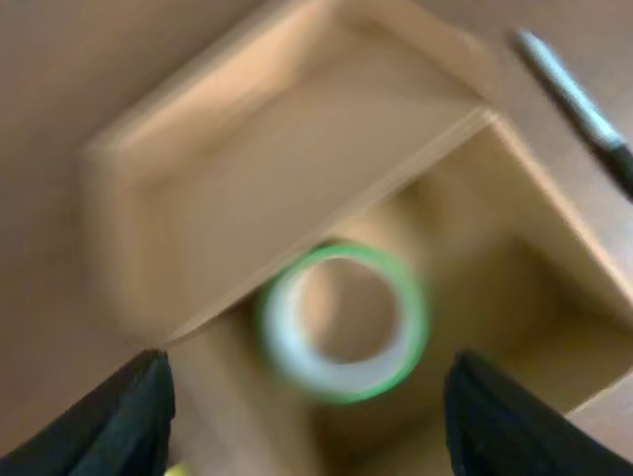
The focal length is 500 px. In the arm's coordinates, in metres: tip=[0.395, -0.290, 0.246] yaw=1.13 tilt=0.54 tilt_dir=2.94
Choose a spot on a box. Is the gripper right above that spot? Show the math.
Box: pixel (324, 135)
Spot straight below the gripper: (366, 272)
Gap right in the image ~ -0.022 m
Gap up in the image ~ 0.081 m
Image right, in the arm's axes = (cos(yaw), sin(yaw)) = (cos(1.13), sin(1.13)) = (0.427, 0.904)
Image up, in the arm's axes = (-sin(yaw), cos(yaw)) = (-0.904, 0.427)
Move = gap right * image right + gap up * image up = -0.022 * (0.427, 0.904) + 0.081 * (-0.904, 0.427) = (-0.083, 0.015) m
Goal = tip + move = (0.395, -0.290) + (-0.083, 0.015) = (0.312, -0.275) m
Length of the move = sqrt((-0.083)**2 + 0.015**2) = 0.084 m
Lined up (within 0.02 m)? 0.084 >= 0.02, so no
